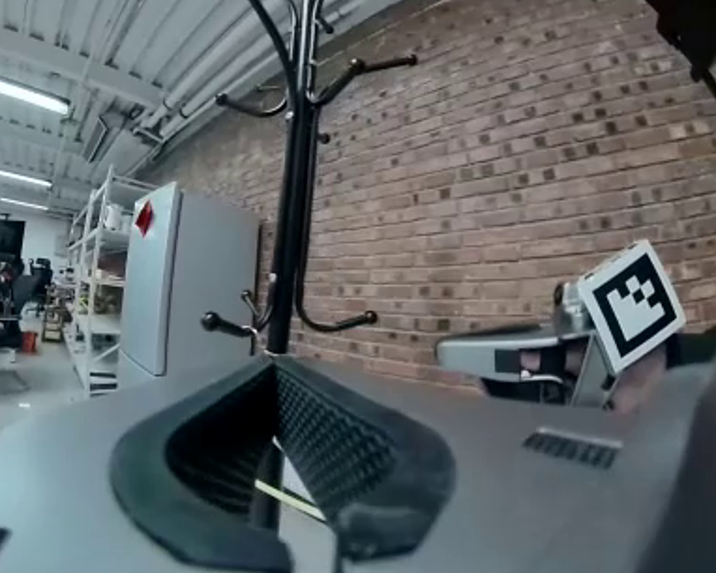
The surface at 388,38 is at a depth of 117.3 cm.
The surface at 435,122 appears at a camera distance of 107.7 cm.
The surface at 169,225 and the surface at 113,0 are 184.2 cm apart.
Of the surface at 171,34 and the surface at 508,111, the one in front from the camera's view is the surface at 508,111.
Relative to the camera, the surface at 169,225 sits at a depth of 99.3 cm.
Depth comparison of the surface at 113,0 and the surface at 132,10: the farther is the surface at 132,10.
